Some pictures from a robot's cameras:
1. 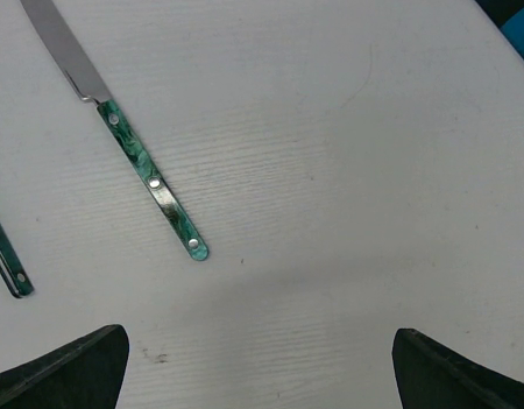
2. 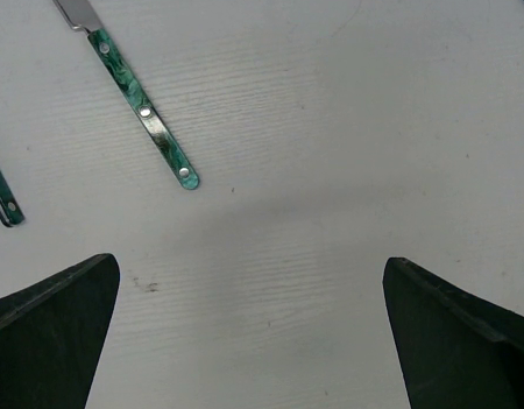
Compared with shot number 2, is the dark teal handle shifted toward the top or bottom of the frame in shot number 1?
Bottom
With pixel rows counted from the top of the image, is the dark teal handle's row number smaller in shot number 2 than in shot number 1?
Yes
